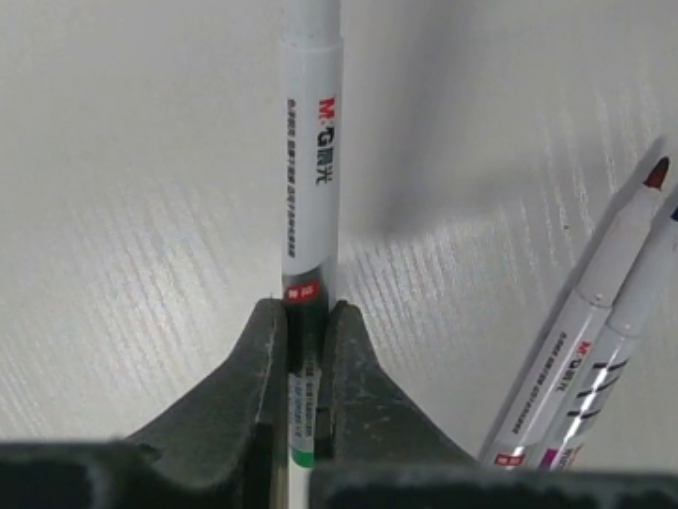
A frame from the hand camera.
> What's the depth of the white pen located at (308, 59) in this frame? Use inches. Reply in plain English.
The white pen located at (308, 59) sits about 4.3 inches away.
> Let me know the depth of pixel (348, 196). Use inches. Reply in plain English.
About 6.6 inches from the camera.
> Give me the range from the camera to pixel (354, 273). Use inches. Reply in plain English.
Roughly 6.9 inches.
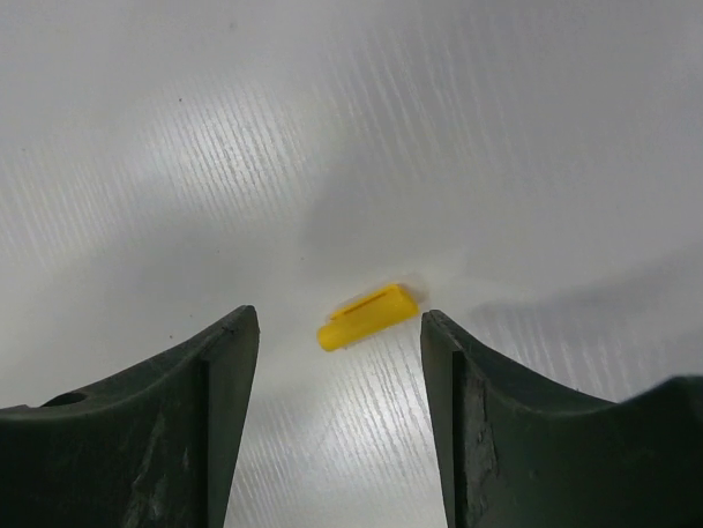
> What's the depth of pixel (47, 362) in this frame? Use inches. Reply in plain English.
Pixel (47, 362) sits about 9.8 inches away.
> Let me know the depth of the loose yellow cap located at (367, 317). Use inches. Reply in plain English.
About 7.0 inches from the camera.
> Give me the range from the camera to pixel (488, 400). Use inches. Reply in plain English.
Roughly 2.9 inches.
